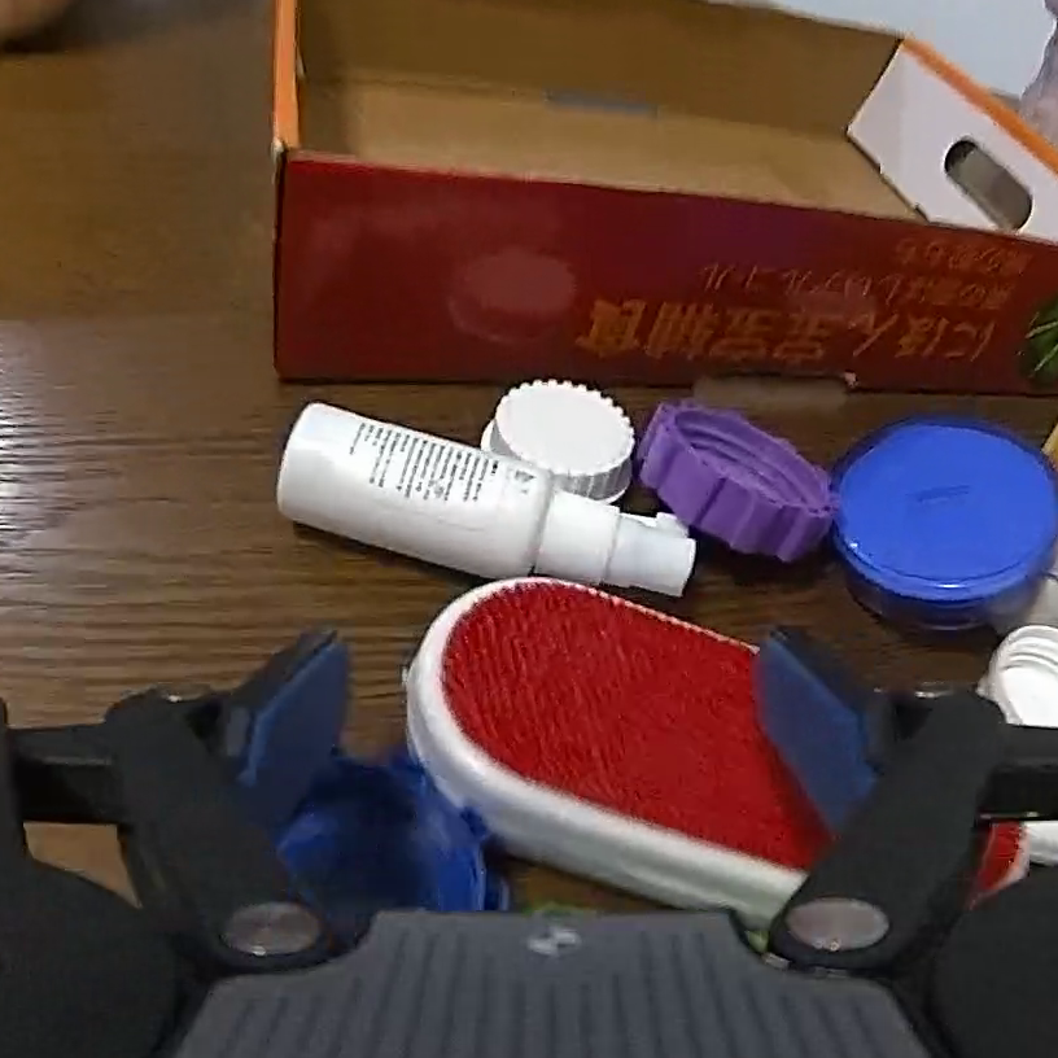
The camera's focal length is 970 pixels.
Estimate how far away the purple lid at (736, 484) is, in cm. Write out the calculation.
Actual span ≈ 5.5 cm
Endpoints: (643, 428), (826, 539)
Apparent span = √((826 − 643)² + (539 − 428)²) = 214 px
Depth = focal length × actual span ÷ apparent span = 970 × 5.5 ÷ 214 = 24.9 cm
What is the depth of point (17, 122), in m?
0.35
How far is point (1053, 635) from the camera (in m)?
0.23
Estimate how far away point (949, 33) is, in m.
1.08
